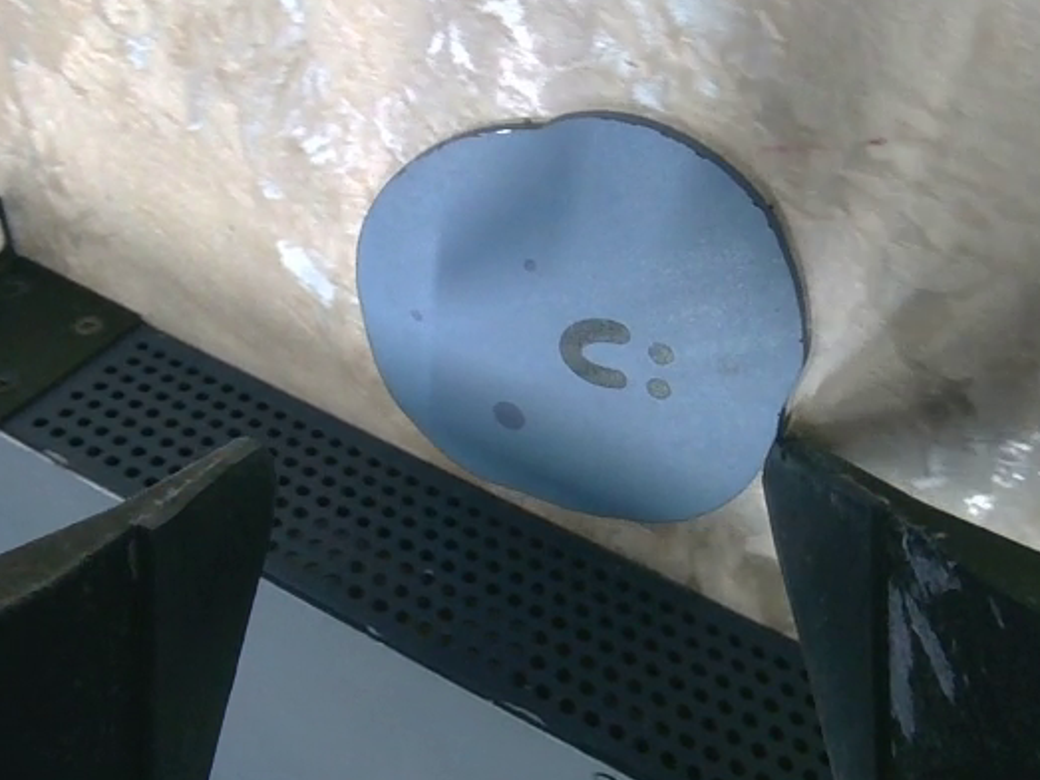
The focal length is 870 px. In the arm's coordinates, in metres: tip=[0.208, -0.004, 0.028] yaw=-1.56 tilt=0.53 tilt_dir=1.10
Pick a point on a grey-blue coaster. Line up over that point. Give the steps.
Grey-blue coaster: at (573, 271)
Where the gripper would land: (565, 396)
Error right in the picture ≈ 0.000 m
Error up in the picture ≈ 0.027 m
Picture right, in the arm's axes = (cos(yaw), sin(yaw)) = (cos(-1.56), sin(-1.56)) = (0.011, -1.000)
Picture up, in the arm's axes = (-sin(yaw), cos(yaw)) = (1.000, 0.011)
Move = error right × picture right + error up × picture up = 0.000 × (0.011, -1.000) + 0.027 × (1.000, 0.011) = (0.027, 0.000) m
Target = tip + move = (0.208, -0.004) + (0.027, 0.000) = (0.235, -0.004) m
Distance to move = √(0.027² + 0.000²) = 0.027 m
Lined up before the move (within 0.02 m)? 0.027 ≥ 0.02, so no
